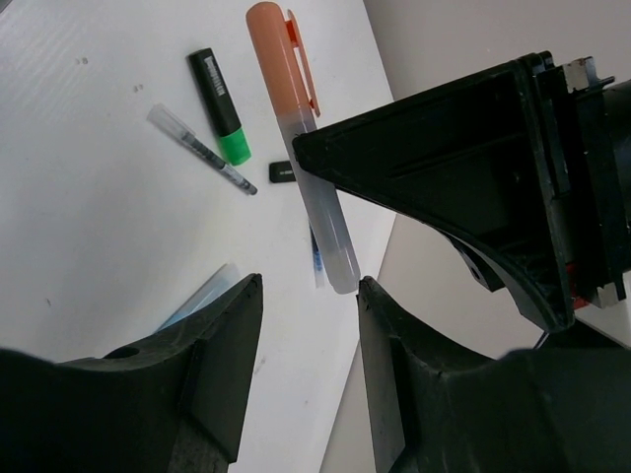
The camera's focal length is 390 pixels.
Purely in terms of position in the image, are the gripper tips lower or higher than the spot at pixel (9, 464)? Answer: Higher
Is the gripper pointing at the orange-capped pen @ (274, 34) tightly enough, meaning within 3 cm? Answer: No
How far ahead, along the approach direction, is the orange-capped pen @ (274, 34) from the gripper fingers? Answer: ~6.5 cm
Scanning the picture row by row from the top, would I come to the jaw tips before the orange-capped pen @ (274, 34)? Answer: No
